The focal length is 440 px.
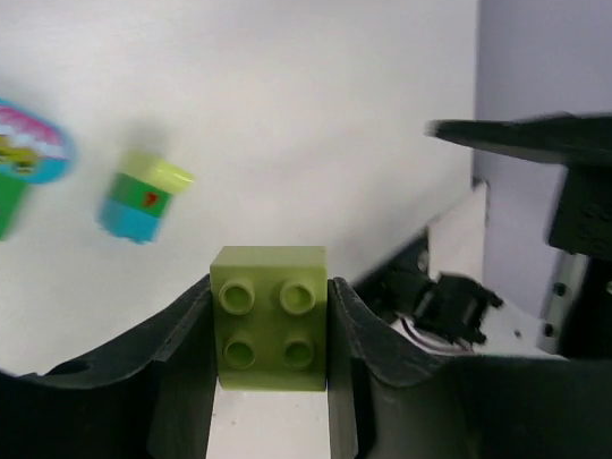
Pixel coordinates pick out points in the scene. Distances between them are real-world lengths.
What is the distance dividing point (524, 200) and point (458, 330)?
1.154ft

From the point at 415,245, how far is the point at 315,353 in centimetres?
54.2

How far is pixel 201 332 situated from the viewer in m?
0.11

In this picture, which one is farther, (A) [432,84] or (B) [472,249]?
(B) [472,249]

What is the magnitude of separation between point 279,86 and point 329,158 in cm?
10.4

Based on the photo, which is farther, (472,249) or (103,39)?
(472,249)

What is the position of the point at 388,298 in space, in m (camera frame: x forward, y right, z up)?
(0.595, 0.109, -0.092)

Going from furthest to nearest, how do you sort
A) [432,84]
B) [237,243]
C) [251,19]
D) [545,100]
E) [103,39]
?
[545,100] → [432,84] → [237,243] → [251,19] → [103,39]

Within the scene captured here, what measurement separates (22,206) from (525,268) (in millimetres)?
786

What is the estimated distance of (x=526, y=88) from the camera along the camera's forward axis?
0.67 m

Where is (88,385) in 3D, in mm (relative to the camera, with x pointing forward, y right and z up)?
(55, -28, -20)

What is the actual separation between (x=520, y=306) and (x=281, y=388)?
0.83 metres

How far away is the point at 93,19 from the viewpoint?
28.3cm

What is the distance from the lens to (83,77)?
0.29 metres

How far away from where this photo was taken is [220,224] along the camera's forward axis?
399 millimetres

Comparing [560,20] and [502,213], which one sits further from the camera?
[502,213]

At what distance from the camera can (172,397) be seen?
0.268ft

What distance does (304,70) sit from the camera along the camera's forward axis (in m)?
0.42

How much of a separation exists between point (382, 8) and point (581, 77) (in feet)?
1.06

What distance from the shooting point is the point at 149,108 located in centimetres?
32.5

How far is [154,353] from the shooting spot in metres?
0.08

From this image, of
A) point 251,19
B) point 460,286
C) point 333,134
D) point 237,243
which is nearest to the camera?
point 251,19

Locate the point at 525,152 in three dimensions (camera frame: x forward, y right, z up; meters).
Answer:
(0.170, 0.083, 0.029)
